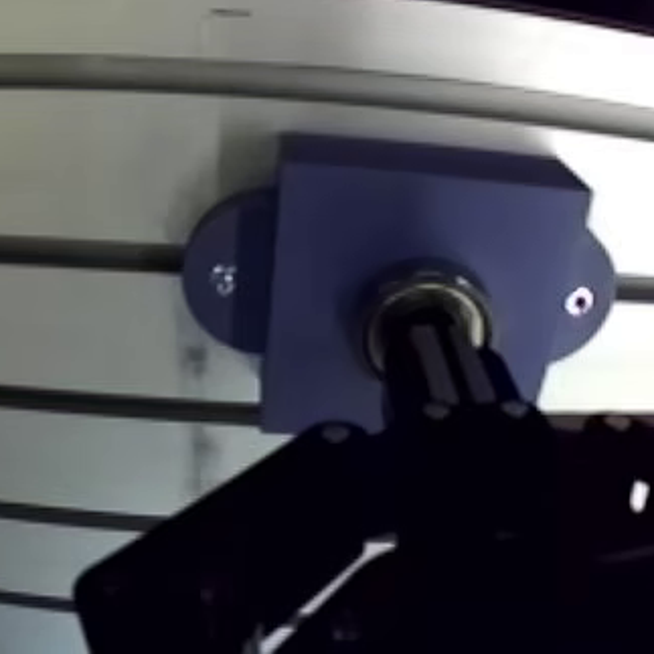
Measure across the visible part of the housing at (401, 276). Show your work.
Physical size ≈ 11.7 cm
Edge pixels: (184, 289), (612, 265)
Apparent size = √((612 − 184)² + (289 − 265)²) = 429 px
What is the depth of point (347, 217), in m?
0.176
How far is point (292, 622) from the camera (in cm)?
11.9
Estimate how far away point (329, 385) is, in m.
0.196
